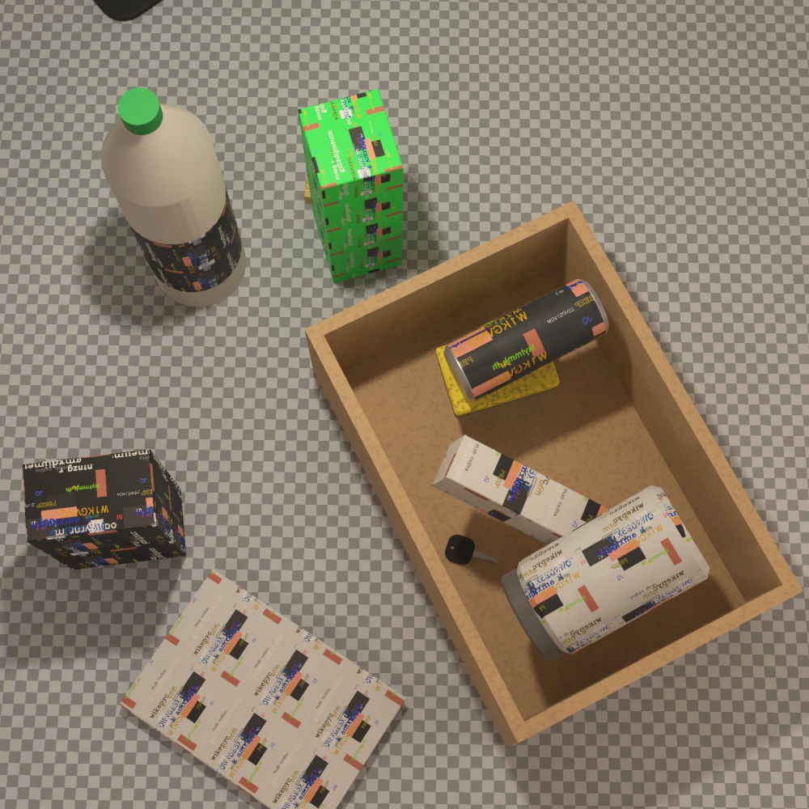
Give me the depth of the book at pixel 262,700. I need it in inches. Digits only. 44.7
what's the real distance the can at pixel 527,339 to the book at pixel 262,700
I need it in inches. Digits only. 15.1
Where along the depth axis is the box at pixel 103,510, counting from the camera (inches)? Digits only. 40.7
How far from the camera would you say the can at pixel 527,339 is (inches)? Digits only. 42.9
Where along the depth axis is the key at pixel 464,551, counting from the camera (inches)? Digits only. 46.4
does the surface at 180,527 sit further than 76 in away from the lens
Yes or no? no
Camera distance of the surface at 541,684 (inches)? Digits only. 45.4
If you stretched a string from the key at pixel 464,551 straight to the box at pixel 103,510, how long would it be (inches)? Digits only. 12.9
